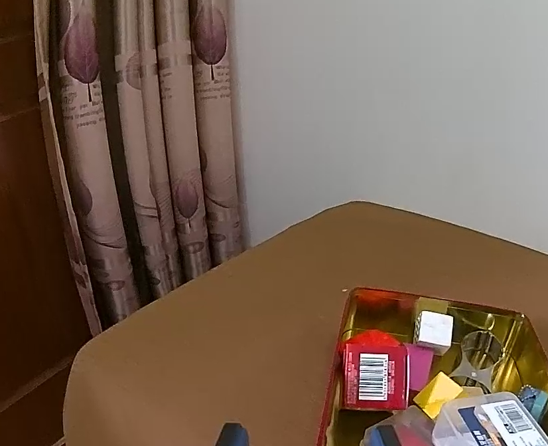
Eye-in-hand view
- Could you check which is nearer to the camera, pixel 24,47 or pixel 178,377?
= pixel 178,377
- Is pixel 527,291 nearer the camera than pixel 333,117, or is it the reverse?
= pixel 527,291
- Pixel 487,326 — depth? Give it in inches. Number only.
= 14
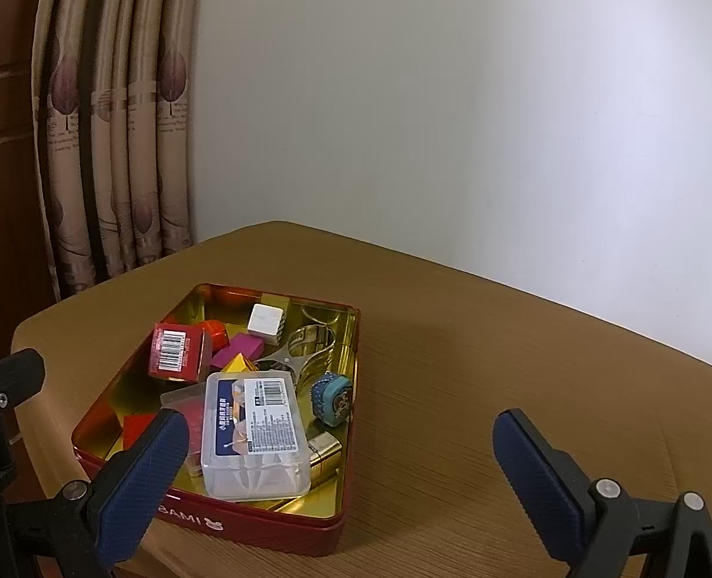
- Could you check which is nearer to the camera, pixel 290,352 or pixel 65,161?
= pixel 290,352
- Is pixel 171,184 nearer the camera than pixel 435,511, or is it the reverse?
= pixel 435,511
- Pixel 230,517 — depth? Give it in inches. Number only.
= 6
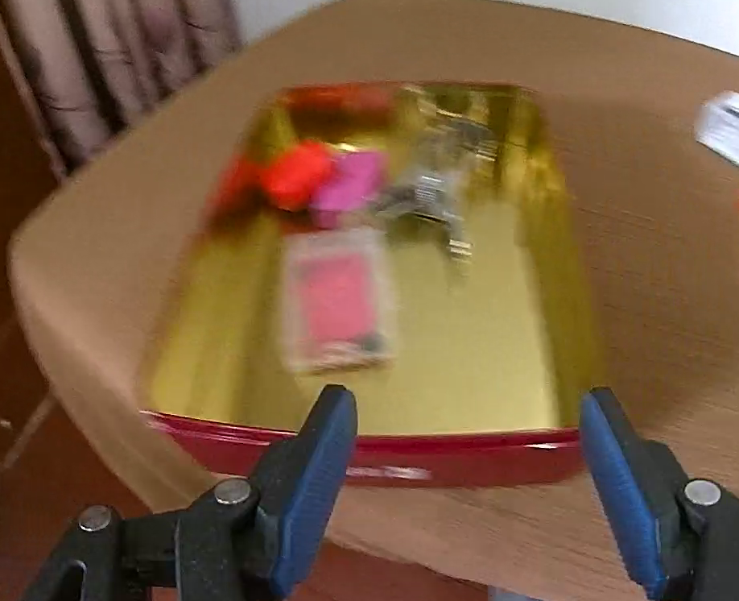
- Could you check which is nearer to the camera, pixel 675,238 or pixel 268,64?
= pixel 675,238
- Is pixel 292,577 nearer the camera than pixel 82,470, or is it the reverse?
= pixel 292,577
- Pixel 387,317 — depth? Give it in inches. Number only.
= 10
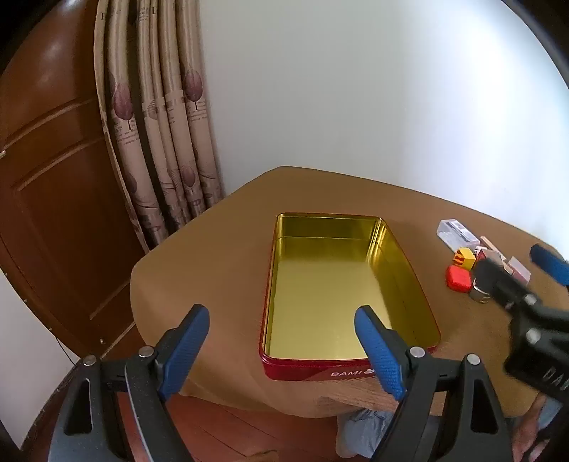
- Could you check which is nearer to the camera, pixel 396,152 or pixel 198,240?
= pixel 198,240
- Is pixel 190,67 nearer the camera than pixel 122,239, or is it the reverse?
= pixel 190,67
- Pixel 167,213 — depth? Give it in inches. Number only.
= 31
